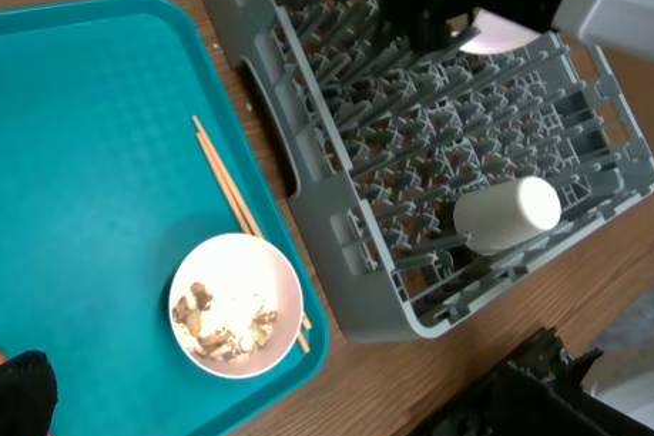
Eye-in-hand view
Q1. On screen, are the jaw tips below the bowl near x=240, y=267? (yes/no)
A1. Yes.

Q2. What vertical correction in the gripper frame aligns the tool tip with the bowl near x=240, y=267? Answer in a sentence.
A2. The gripper's vertical error to the bowl near x=240, y=267, expressed in its own frame, is 159 mm down.

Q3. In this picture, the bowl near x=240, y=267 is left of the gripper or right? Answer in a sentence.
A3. Compared with the jaws, the bowl near x=240, y=267 is off to the left.

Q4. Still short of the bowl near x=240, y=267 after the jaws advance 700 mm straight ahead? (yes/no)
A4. no

